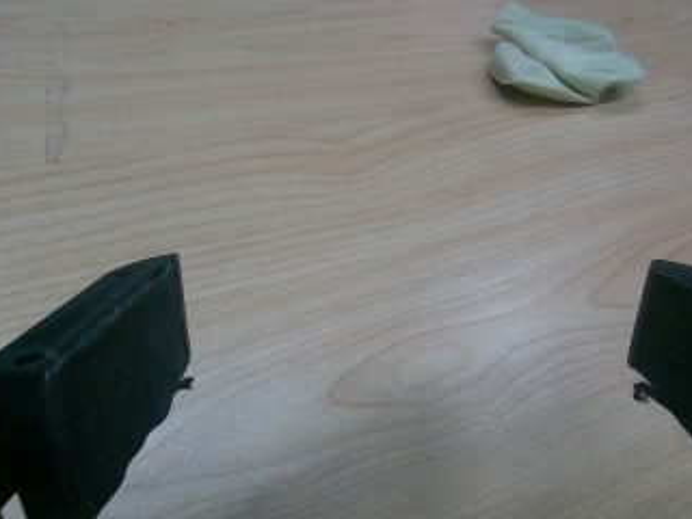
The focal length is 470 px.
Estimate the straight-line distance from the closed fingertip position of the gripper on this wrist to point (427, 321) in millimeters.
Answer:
44

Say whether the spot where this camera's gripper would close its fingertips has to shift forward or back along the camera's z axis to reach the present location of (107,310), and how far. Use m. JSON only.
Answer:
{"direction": "back", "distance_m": 0.045}

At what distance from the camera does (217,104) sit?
0.24m

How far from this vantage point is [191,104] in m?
0.24

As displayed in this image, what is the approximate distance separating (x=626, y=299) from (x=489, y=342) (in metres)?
0.06

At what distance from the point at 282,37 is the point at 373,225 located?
0.18m

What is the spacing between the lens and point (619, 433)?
129 mm

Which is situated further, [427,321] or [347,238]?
[347,238]

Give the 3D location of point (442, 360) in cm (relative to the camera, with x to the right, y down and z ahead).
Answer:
(3.0, 3.1, 14.3)

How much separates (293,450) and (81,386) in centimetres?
7.3

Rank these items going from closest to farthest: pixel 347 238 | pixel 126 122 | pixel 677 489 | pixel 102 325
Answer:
1. pixel 102 325
2. pixel 677 489
3. pixel 347 238
4. pixel 126 122

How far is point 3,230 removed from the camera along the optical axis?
0.17 meters

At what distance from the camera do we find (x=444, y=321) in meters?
0.15

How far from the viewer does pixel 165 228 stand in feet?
0.58

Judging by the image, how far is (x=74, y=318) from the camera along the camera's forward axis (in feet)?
0.21

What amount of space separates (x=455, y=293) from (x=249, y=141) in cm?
12.0

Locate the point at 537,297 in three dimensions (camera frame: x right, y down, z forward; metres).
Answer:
(0.067, 0.013, 0.162)

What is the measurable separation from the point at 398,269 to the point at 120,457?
0.376 ft

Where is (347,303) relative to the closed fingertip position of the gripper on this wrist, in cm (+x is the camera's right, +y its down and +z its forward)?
(-1.4, 0.7, 4.4)

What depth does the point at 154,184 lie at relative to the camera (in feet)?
0.64

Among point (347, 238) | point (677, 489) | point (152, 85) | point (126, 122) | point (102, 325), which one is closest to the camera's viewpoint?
point (102, 325)

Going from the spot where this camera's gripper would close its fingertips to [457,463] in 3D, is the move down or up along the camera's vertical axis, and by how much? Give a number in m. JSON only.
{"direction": "down", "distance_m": 0.046}

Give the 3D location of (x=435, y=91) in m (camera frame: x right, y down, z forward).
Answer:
(0.050, -0.094, 0.260)

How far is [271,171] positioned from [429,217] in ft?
0.23

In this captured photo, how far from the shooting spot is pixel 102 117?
0.741 ft

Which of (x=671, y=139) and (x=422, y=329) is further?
(x=671, y=139)

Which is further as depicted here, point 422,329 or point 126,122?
point 126,122
